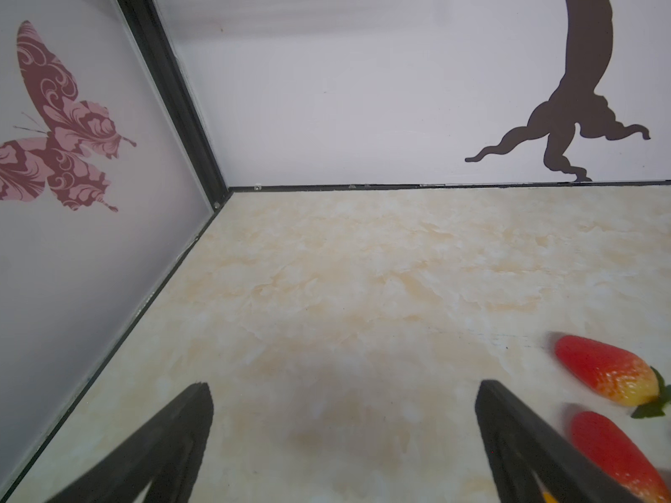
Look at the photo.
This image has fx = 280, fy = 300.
The gap from the gripper tips to the strawberry at (617, 374) is around 23.2 centimetres.
